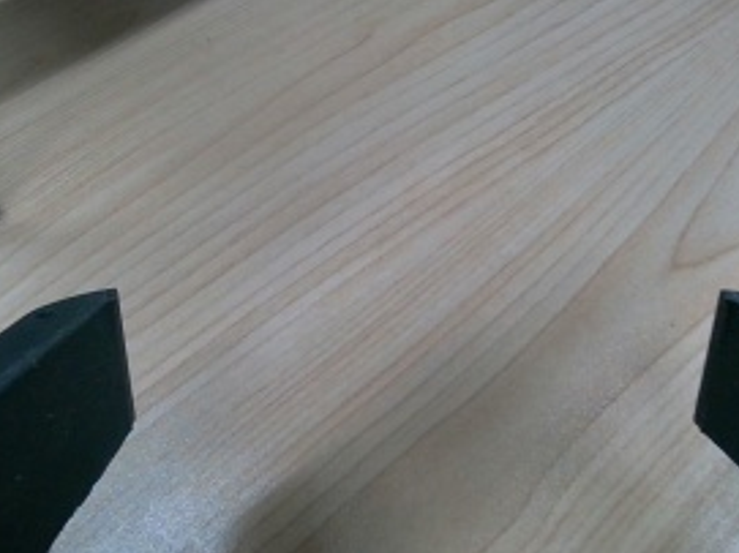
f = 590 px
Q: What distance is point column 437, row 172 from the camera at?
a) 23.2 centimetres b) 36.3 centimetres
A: a
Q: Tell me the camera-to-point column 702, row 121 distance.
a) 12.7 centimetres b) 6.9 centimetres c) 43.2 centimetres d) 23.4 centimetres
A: d
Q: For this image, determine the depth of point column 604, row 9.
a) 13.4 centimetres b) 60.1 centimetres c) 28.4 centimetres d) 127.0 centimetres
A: c
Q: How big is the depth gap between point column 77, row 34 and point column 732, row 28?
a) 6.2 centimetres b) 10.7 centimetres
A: a
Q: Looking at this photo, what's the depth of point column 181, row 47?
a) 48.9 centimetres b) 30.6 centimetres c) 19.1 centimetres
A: b
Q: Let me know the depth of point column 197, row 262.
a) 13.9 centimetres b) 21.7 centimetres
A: b
